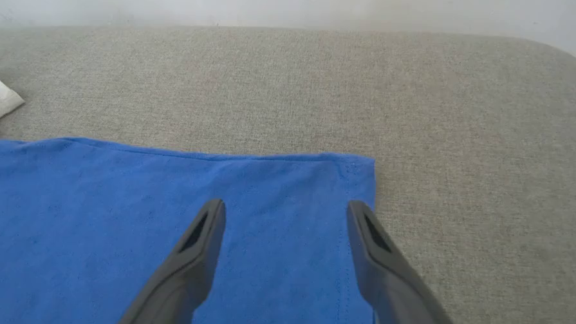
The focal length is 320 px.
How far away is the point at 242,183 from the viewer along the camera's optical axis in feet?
0.693

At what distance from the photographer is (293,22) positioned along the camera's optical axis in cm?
46.2

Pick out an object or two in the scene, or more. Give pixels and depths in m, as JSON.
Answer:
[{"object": "garment", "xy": [70, 247], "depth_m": 0.190}]

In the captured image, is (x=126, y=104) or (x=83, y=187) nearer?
(x=83, y=187)

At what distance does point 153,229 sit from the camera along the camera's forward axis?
0.194 m

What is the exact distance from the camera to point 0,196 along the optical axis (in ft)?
0.695

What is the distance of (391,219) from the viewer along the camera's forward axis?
0.197m

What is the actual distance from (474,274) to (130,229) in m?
0.207

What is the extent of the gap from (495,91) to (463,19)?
0.212 meters

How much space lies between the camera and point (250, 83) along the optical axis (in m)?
0.278

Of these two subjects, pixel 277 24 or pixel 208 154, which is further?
pixel 277 24

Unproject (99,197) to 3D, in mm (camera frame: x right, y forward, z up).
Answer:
(-126, 209, -24)

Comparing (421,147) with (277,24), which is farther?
(277,24)

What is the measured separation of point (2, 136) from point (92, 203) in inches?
4.69

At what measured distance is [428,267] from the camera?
0.593 feet

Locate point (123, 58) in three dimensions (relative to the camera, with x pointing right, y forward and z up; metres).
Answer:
(-0.162, 0.311, 0.102)

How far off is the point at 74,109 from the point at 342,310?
259 mm

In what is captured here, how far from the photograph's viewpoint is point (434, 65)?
29.6cm
